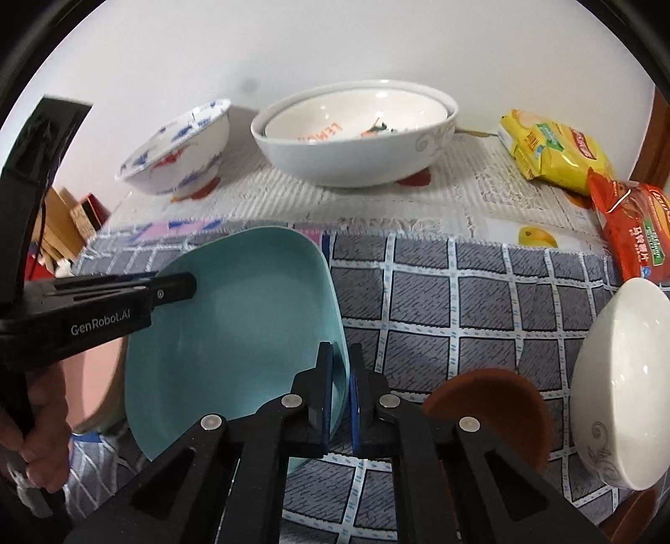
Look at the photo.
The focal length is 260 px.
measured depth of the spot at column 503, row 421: 0.09 meters
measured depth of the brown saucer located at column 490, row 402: 0.10 meters
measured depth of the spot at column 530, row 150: 0.18 meters
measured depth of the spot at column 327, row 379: 0.09 meters
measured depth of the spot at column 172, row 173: 0.22 meters
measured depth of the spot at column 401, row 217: 0.18 meters
